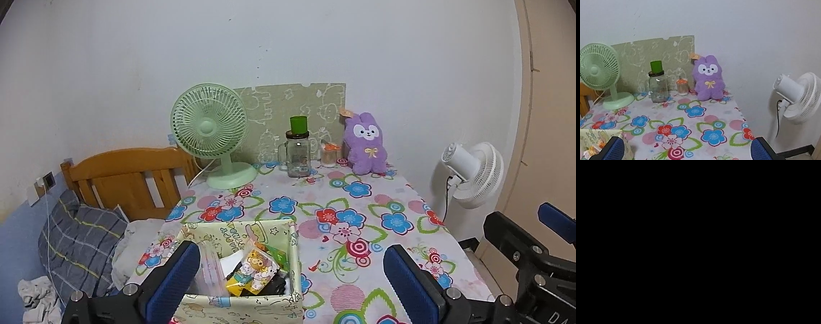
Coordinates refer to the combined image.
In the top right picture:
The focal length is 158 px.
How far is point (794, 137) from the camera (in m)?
1.005
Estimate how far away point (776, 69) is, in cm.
79.6
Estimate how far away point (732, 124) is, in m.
0.525
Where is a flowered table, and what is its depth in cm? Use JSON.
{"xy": [688, 148], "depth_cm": 43.6}
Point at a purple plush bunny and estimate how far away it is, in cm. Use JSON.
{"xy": [709, 77], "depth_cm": 69.6}
